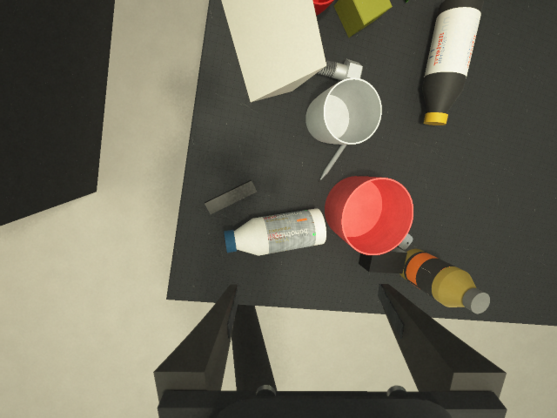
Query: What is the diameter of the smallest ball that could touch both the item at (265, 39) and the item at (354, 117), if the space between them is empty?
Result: 2.7 cm
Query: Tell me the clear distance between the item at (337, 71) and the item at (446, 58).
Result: 10.4 cm
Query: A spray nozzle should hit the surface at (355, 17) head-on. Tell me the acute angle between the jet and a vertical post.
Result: 89°
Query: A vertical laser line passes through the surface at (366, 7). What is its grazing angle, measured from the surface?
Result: 90°
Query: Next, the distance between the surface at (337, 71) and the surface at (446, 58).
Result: 15.1 cm
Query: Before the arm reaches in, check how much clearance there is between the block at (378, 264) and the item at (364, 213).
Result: 1.1 cm
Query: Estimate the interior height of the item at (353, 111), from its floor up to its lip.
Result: 7.6 cm
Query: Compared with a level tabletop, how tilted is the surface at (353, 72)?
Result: 1°
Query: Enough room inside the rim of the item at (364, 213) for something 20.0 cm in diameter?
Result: no
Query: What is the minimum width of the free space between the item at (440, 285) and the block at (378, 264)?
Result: 1.6 cm
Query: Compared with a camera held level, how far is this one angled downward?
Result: 73°
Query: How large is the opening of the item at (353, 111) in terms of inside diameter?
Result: 7.2 cm
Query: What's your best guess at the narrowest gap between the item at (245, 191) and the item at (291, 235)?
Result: 2.9 cm
